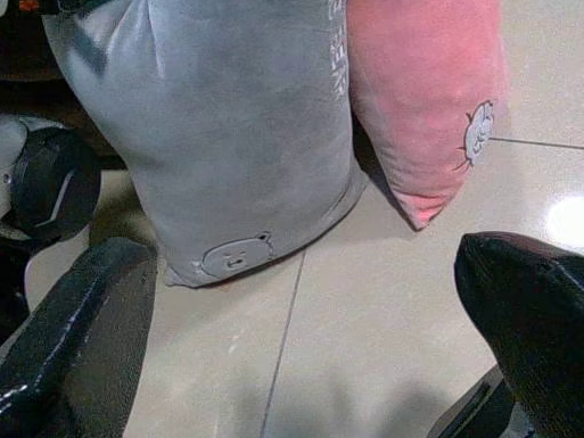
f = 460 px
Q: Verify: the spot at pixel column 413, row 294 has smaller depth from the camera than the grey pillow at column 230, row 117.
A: No.
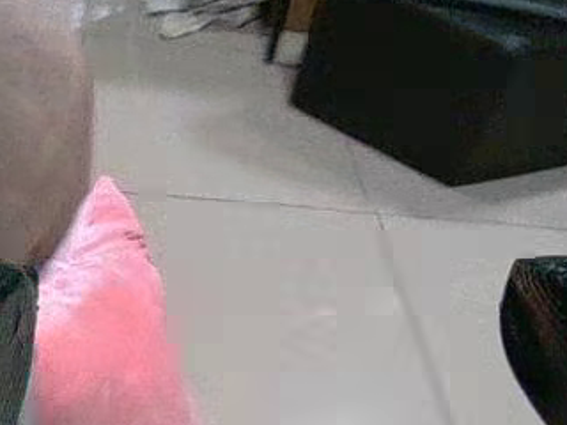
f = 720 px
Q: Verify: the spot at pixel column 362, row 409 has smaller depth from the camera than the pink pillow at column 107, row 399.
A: No.
